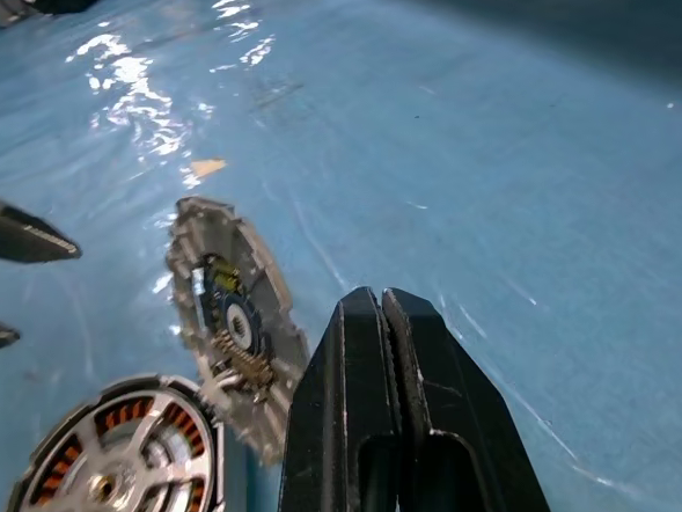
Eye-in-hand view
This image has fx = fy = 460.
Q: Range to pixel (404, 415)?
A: I'd estimate 2.7 inches.
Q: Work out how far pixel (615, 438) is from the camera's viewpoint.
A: 6.9 inches from the camera.
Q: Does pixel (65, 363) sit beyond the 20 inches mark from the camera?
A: No.
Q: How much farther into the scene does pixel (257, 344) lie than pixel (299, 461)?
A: Roughly 3.3 inches.
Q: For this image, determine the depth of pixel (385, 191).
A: Maybe 11.4 inches.
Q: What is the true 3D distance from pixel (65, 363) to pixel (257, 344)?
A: They're about 7.1 inches apart.
